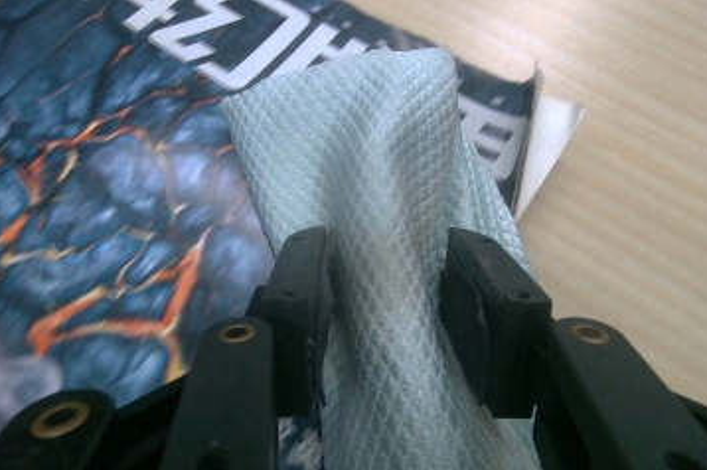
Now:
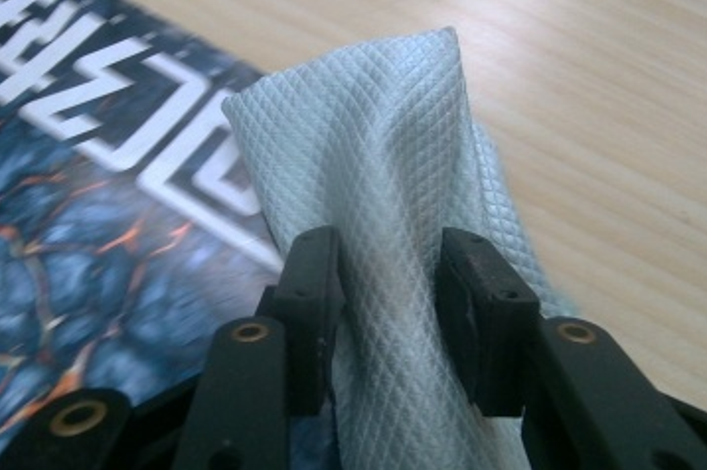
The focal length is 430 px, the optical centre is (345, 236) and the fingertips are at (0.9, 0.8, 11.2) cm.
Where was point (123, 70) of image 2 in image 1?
[234, 6]
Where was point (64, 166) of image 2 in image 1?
[186, 82]
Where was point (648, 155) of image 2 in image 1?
out of view
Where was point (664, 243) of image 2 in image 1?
out of view
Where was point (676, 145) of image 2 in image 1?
out of view
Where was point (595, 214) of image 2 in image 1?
[666, 161]
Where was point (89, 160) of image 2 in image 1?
[207, 79]
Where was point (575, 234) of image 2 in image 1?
[646, 177]
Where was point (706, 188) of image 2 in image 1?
out of view
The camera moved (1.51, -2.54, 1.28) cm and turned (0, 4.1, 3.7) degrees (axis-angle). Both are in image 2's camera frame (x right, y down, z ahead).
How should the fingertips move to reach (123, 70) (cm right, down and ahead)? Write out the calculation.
Same point in image 1: (234, 6)
Lens distortion: small
Without the rotation = (234, 6) rotated by (0, -4.1, -3.7) degrees = (185, 10)
Parallax in x = 185 − 123 = 62 px
Pixels from centre = 185 − 345 = -160 px
Depth = (focal length × move right − pixels from centre × move ahead) / parallax = (430 × 1.51 − (-160) × 1.28) / 62 = (649.3 − (-204.8)) / 62 = 854.1 / 62 = 13.8 cm
Right of the camera = (x − centre x) × depth / focal length = (123 − 345) × 13.8 / 430 = -7.1 cm
Down from the camera = (y − centre y) × depth / focal length = (70 − 236) × 13.8 / 430 = -5.3 cm
From the fingertips = (right, down, depth) − fingertips = (-7.1, -5.3, 13.8) − (0.9, 0.8, 11.2) = (-8.0, -6.1, 2.6) cm
Between the fingers? no
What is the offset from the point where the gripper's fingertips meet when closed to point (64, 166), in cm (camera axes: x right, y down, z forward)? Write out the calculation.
Same point in image 1: (186, 82)
Lens distortion: small
Without the rotation = (186, 82) rotated by (0, -4.1, -3.7) degrees = (140, 89)
Parallax in y = 89 − 166 = -77 px
Pixels from centre = 89 − 236 = -147 px
Depth = (focal length × move down − pixels from centre × move ahead) / parallax = (430 × (-2.54) − (-147) × 1.28) / (-77) = (-1092.2 − (-188.16)) / (-77) = -904.04 / (-77) = 11.7 cm
Right of the camera = (x − centre x) × depth / focal length = (64 − 345) × 11.7 / 430 = -7.6 cm
Down from the camera = (y − centre y) × depth / focal length = (166 − 236) × 11.7 / 430 = -1.9 cm
From the fingertips = (right, down, depth) − fingertips = (-7.6, -1.9, 11.7) − (0.9, 0.8, 11.2) = (-8.5, -2.7, 0.5) cm
Between the fingers? no
